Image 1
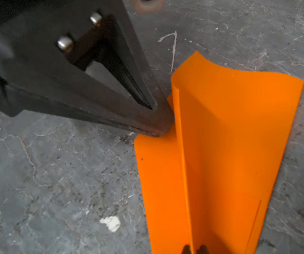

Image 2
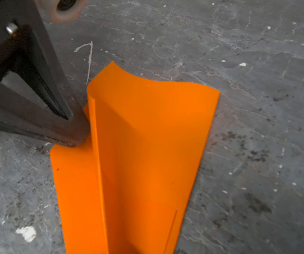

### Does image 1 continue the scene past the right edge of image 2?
no

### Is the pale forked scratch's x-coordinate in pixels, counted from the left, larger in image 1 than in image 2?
yes

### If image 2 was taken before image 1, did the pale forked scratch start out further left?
yes

